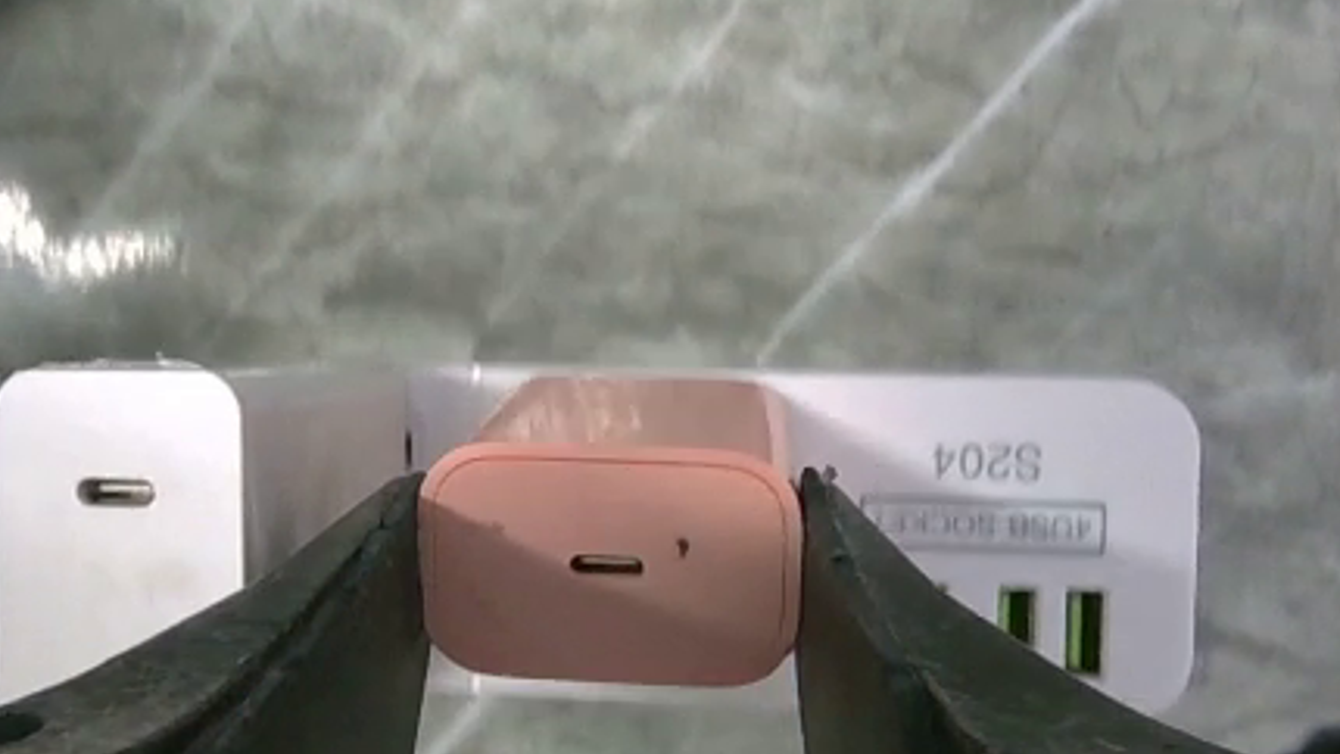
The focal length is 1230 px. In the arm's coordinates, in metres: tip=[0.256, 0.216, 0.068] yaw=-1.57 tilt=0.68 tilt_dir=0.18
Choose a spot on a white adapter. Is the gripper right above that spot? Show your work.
White adapter: pixel (154, 484)
Where the gripper would land: (609, 512)
Error right in the image ~ -0.044 m
Error up in the image ~ 0.010 m
Image right, in the arm's axes = (cos(yaw), sin(yaw)) = (cos(-1.57), sin(-1.57)) = (0.001, -1.000)
Image up, in the arm's axes = (-sin(yaw), cos(yaw)) = (1.000, 0.001)
Move = error right * image right + error up * image up = -0.044 * (0.001, -1.000) + 0.010 * (1.000, 0.001) = (0.010, 0.044) m
Goal = tip + move = (0.256, 0.216) + (0.010, 0.044) = (0.266, 0.260) m
Length of the move = sqrt(0.010**2 + 0.044**2) = 0.045 m
Lined up (within 0.02 m)? 0.045 >= 0.02, so no
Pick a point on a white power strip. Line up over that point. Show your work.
White power strip: pixel (1042, 493)
Where the gripper would land: (609, 512)
Error right in the image ~ 0.059 m
Error up in the image ~ -0.011 m
Image right, in the arm's axes = (cos(yaw), sin(yaw)) = (cos(-1.57), sin(-1.57)) = (0.001, -1.000)
Image up, in the arm's axes = (-sin(yaw), cos(yaw)) = (1.000, 0.001)
Move = error right * image right + error up * image up = 0.059 * (0.001, -1.000) + (-0.011) * (1.000, 0.001) = (-0.011, -0.059) m
Goal = tip + move = (0.256, 0.216) + (-0.011, -0.059) = (0.245, 0.157) m
Length of the move = sqrt((-0.011)**2 + (-0.059)**2) = 0.060 m
Lined up to begin with (within 0.02 m)? 0.060 >= 0.02, so no
